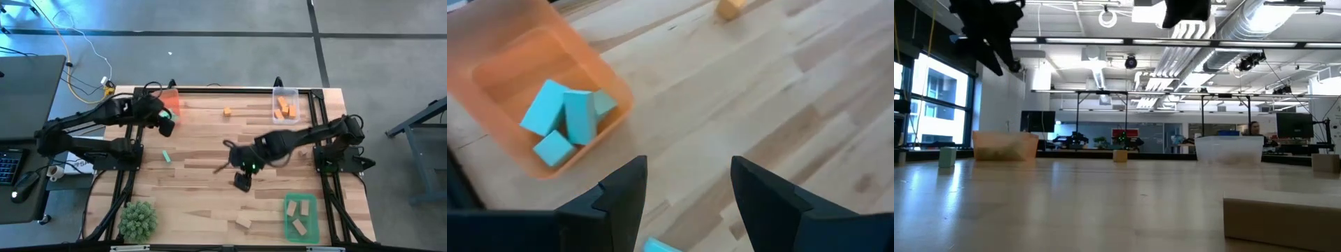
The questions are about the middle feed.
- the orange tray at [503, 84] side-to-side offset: 22 cm to the left
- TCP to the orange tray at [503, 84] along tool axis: 18 cm
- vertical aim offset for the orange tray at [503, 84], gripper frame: 1 cm up
